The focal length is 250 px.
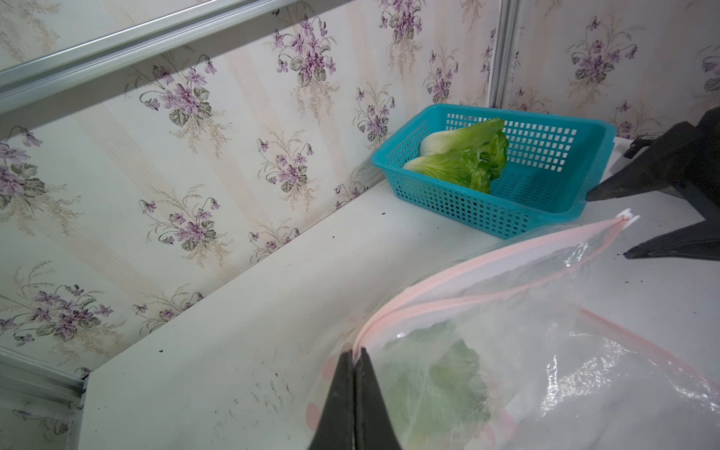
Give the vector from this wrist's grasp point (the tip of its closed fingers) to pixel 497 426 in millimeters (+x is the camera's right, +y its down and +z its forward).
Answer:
(149, 152, 170)

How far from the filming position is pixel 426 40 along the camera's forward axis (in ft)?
1.916

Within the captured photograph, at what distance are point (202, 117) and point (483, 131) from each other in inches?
19.61

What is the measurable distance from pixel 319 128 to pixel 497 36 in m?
0.571

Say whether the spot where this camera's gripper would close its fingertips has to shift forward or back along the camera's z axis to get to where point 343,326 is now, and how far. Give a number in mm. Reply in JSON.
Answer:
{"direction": "forward", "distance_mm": 309}

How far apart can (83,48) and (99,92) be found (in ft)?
0.244

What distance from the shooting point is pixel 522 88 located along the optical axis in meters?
0.732

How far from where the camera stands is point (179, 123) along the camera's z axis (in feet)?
1.259

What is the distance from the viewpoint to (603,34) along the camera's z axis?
0.550 m

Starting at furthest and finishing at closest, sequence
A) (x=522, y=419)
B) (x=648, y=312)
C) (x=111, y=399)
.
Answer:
(x=111, y=399)
(x=648, y=312)
(x=522, y=419)

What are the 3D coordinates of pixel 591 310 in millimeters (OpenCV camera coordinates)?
(319, 113, 341)

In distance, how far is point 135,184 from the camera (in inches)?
15.12

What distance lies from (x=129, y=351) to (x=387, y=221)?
53.8 cm

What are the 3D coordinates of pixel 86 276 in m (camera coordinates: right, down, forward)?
(-0.424, 0.081, 0.397)

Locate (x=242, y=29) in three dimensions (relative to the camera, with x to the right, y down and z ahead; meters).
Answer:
(-0.171, -0.274, 0.384)

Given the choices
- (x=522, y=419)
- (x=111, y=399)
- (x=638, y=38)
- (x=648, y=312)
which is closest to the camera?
(x=522, y=419)

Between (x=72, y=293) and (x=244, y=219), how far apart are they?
0.893 feet

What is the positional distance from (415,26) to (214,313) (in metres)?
0.694

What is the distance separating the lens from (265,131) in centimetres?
46.4

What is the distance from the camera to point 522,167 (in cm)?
54.0

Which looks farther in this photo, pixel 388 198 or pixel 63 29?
pixel 388 198

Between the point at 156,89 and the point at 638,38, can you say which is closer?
the point at 156,89

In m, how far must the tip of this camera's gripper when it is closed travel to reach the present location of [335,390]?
0.023

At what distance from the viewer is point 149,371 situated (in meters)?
0.429

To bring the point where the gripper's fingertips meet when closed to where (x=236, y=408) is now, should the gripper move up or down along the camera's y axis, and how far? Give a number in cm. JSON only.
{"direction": "down", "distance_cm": 19.9}

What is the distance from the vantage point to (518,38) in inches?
26.73
